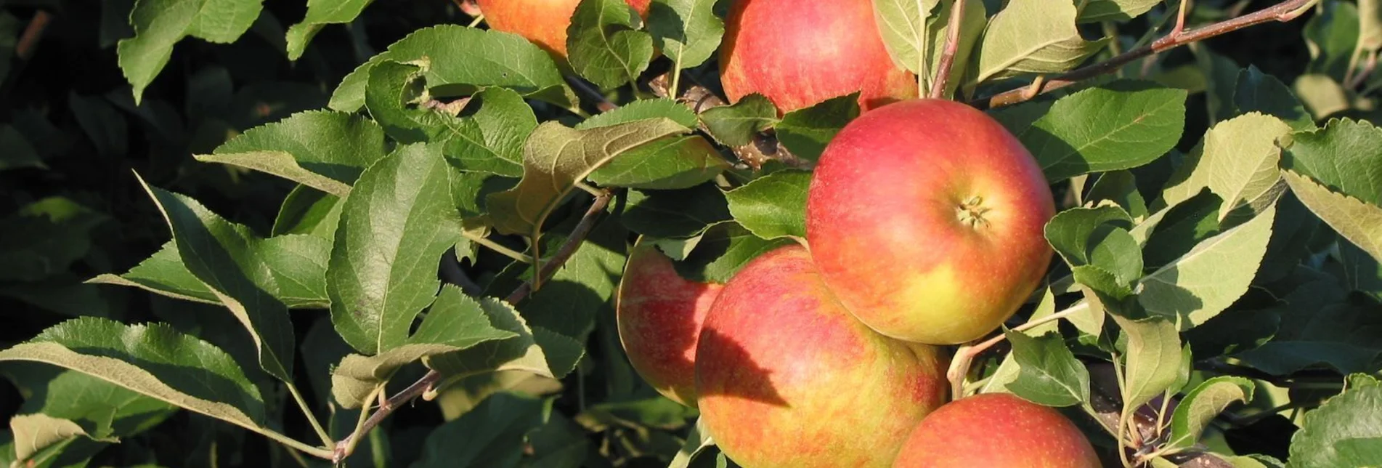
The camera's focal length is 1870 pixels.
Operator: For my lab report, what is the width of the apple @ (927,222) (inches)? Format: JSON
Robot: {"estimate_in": 2.9}
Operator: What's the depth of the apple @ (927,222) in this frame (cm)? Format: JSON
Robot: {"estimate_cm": 54.2}
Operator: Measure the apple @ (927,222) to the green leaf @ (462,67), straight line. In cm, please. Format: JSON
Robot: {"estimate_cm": 17.7}
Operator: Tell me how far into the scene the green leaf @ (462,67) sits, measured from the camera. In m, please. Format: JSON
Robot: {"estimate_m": 0.627}
